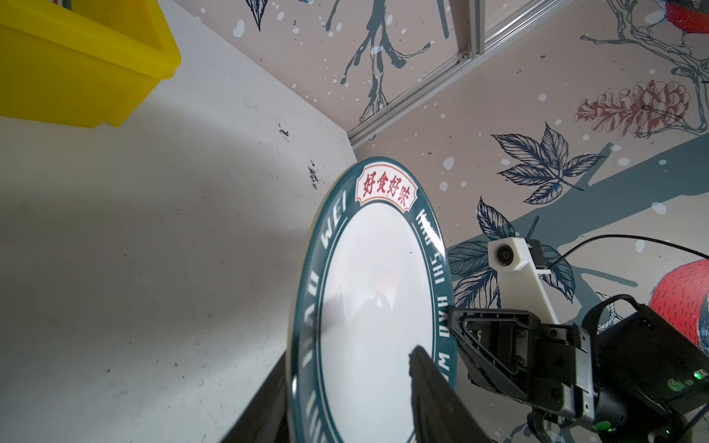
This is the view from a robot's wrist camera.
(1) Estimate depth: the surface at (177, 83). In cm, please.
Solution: 29.7
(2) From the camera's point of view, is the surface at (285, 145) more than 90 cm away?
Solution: No
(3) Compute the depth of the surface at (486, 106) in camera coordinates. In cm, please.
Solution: 66.2
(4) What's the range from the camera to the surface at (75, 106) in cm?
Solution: 17.4
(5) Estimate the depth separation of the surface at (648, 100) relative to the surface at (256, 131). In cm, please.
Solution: 12.0
